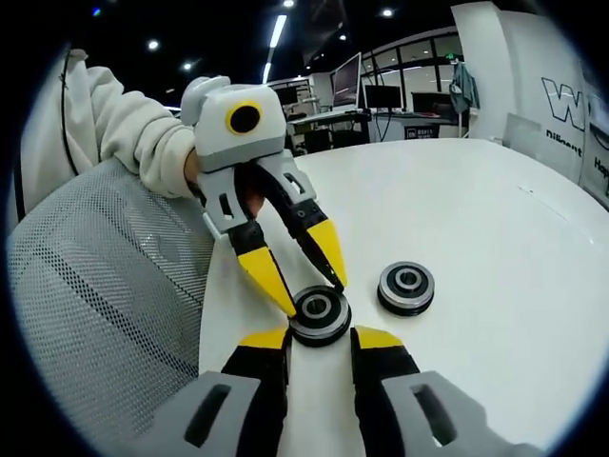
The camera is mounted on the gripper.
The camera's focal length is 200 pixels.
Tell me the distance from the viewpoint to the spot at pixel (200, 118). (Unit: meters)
~0.111 m
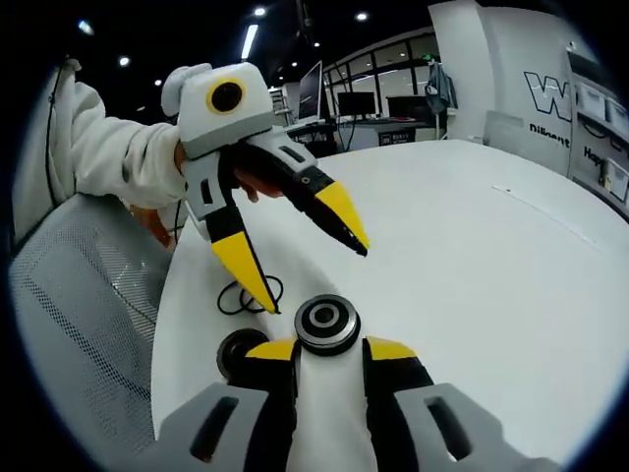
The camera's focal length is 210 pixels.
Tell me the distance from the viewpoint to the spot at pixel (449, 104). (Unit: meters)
~1.609 m
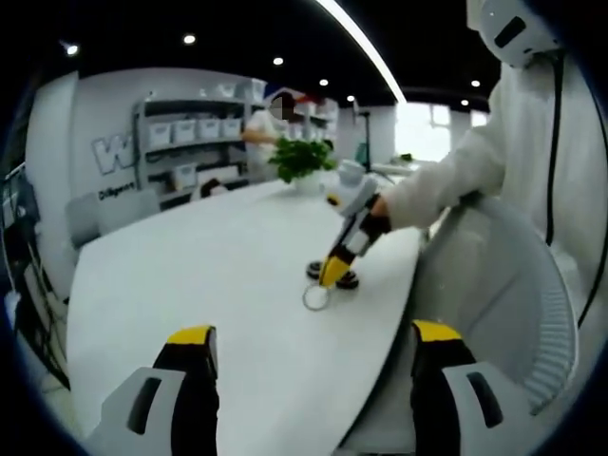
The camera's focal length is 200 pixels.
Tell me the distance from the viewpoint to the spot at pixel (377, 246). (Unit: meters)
~0.480 m
